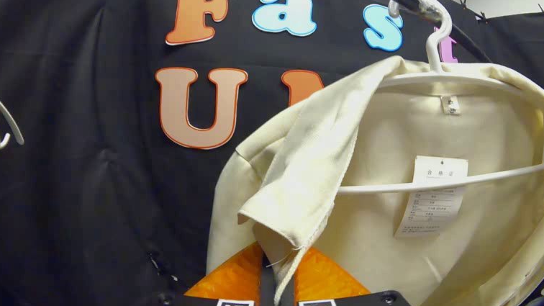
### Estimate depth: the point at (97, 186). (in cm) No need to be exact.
About 65 cm

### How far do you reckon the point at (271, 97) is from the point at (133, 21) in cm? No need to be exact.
About 68 cm

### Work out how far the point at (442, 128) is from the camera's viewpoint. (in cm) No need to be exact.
About 15 cm

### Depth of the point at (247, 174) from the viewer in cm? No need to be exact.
About 19 cm

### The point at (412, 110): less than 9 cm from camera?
Nope

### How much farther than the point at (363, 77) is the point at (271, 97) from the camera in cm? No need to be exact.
About 56 cm

